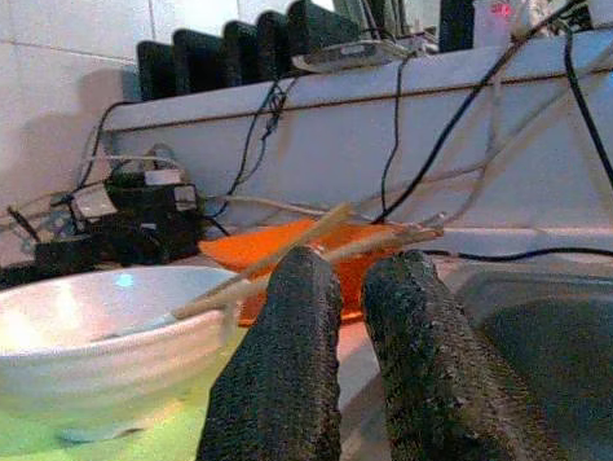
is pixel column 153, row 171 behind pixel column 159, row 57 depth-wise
no
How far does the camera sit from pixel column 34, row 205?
772 mm
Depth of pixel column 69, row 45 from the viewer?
810 mm
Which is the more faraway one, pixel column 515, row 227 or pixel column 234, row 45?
pixel column 234, row 45
